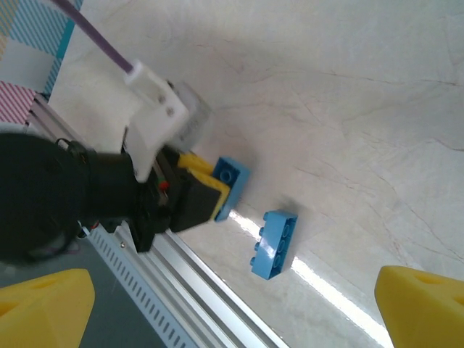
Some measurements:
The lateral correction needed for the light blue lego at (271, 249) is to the right.
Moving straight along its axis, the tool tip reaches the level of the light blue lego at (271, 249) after 14.4 centimeters.
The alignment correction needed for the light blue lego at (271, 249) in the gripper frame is 3.9 centimeters to the right and 11.1 centimeters down.
